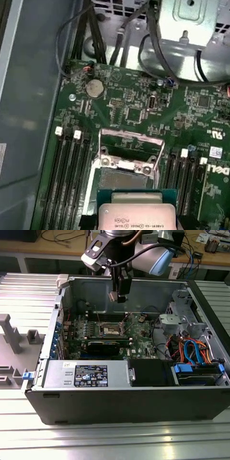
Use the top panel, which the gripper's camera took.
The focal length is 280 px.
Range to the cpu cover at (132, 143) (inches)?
12.1
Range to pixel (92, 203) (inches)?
11.8
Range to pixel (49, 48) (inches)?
10.4
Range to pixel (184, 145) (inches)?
11.9
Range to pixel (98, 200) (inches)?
6.0
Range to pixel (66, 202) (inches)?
11.8
